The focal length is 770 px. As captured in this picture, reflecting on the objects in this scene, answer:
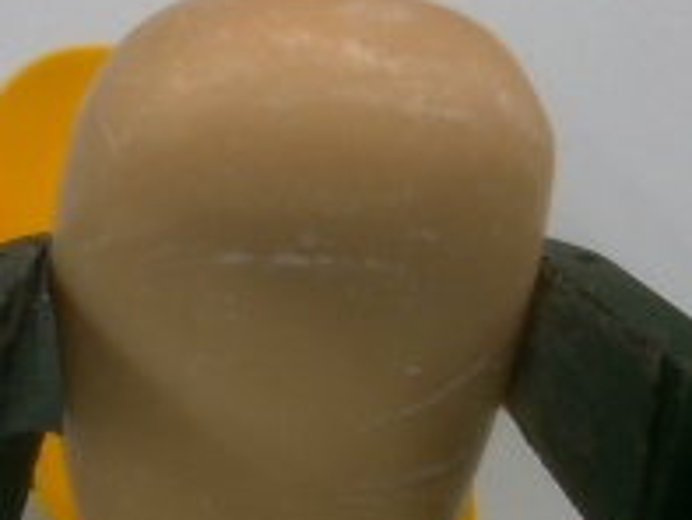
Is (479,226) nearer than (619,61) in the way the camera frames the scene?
Yes

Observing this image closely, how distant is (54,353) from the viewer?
8.4 centimetres

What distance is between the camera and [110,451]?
0.282 ft

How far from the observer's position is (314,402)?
83 mm

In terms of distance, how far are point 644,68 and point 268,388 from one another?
21.3cm

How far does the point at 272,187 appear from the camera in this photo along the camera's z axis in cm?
7.5

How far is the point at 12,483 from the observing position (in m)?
0.075

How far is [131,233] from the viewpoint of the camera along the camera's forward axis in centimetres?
7.7

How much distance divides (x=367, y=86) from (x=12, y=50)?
0.163 m

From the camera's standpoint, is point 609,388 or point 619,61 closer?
point 609,388

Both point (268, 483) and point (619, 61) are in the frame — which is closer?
point (268, 483)

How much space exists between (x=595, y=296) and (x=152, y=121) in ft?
0.163

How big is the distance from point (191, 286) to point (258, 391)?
14mm

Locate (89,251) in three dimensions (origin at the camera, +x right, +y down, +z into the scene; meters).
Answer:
(-0.028, -0.001, 0.080)

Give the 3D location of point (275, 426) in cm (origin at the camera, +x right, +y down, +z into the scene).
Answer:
(-0.8, 1.8, 8.3)

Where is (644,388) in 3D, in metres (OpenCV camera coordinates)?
(0.028, 0.012, 0.078)

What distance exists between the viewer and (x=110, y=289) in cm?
7.9

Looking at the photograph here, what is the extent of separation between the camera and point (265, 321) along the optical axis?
0.080m

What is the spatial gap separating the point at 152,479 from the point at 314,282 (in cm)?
3.0

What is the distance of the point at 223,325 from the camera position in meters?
0.079
